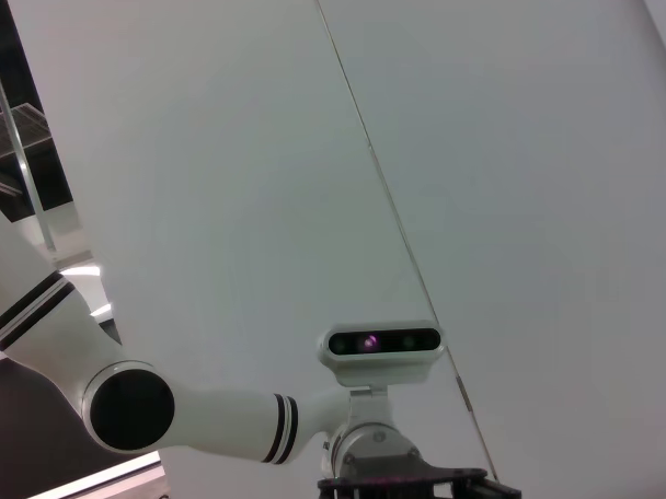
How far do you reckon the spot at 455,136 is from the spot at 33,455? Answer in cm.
356 cm
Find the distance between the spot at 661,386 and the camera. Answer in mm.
819 mm
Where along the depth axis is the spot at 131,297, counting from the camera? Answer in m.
0.90 m
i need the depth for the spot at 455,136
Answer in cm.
86 cm
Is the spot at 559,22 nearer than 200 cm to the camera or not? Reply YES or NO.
YES
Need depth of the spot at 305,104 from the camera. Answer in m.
0.88 m
